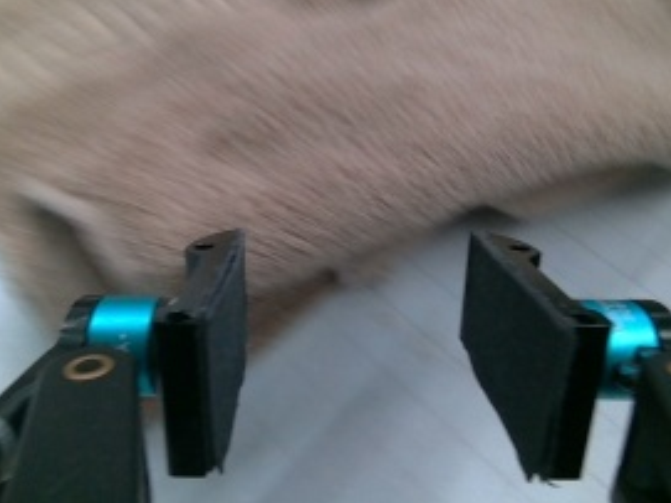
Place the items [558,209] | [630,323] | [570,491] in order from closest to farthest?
[630,323] < [570,491] < [558,209]

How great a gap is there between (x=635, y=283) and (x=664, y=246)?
0.093 ft

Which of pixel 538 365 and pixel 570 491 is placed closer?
pixel 538 365

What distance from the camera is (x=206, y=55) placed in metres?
0.223

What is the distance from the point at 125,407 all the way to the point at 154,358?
0.053ft

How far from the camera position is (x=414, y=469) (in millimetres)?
155

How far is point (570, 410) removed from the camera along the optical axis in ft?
0.243

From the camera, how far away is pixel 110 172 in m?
0.176

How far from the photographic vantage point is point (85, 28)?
0.234m

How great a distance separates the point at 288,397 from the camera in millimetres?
160

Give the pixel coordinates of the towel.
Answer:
[313, 110]

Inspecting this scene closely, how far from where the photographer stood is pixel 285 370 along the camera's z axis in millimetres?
164

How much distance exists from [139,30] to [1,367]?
0.534 ft

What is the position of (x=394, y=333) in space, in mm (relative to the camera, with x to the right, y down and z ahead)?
(19, 27, 179)

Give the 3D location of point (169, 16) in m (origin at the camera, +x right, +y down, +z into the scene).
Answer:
(-0.079, -0.112, 0.249)

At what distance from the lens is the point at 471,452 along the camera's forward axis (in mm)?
162

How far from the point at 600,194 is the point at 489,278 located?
16.2 cm

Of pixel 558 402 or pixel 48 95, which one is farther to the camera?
pixel 48 95
